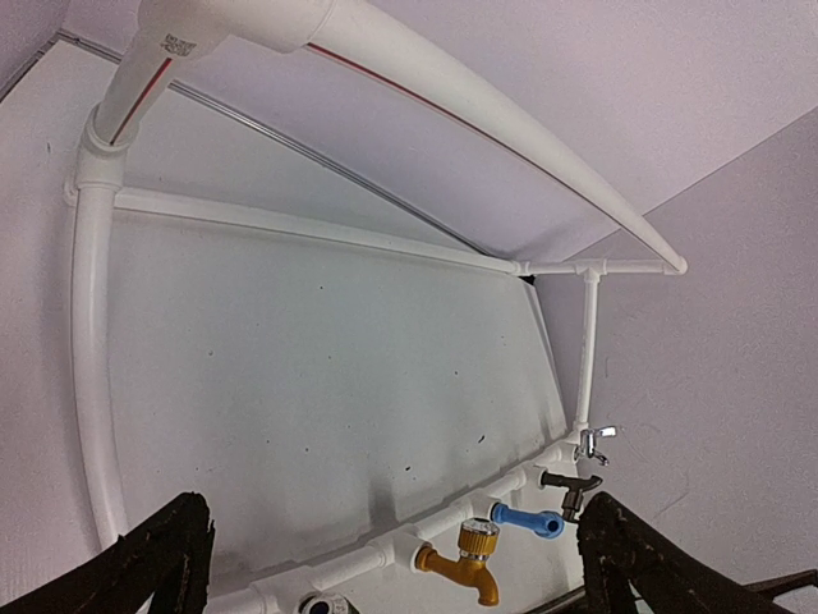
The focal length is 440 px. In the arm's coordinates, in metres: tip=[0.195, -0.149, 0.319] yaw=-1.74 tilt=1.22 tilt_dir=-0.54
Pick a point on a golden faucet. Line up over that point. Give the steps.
Golden faucet: pixel (469, 572)
Going straight down, the gripper lands at: (129, 525)
Offset right in the image ≈ 0.282 m
Offset up in the image ≈ -0.015 m
Image right, in the arm's axes = (cos(yaw), sin(yaw)) = (cos(-1.74), sin(-1.74)) = (-0.168, -0.986)
Image up, in the arm's axes = (-sin(yaw), cos(yaw)) = (0.986, -0.168)
Move = offset right × image right + offset up × image up = 0.282 × (-0.168, -0.986) + (-0.015) × (0.986, -0.168) = (-0.062, -0.276) m
Goal = tip + move = (0.195, -0.149) + (-0.062, -0.276) = (0.133, -0.425) m
Distance to move = √((-0.062)² + (-0.276)²) = 0.283 m
Lined up before the move (within 0.02 m)? 0.283 ≥ 0.02, so no
